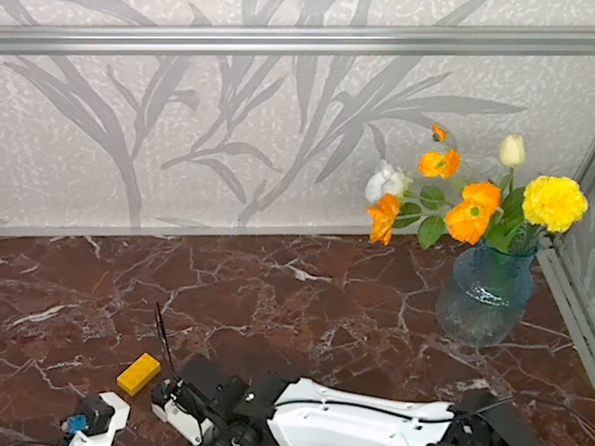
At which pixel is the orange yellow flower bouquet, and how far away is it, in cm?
(509, 214), 88.4 cm
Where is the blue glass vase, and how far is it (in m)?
(488, 293), 0.990 m
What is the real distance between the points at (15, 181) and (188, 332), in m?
0.423
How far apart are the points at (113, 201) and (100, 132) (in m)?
0.156
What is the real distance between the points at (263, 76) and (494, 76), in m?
0.363
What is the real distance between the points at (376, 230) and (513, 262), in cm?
22.7
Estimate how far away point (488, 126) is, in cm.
111.4
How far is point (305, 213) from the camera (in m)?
1.249
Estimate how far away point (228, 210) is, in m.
1.243
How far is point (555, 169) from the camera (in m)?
1.175
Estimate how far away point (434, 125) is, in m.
1.103
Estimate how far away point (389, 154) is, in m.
1.152
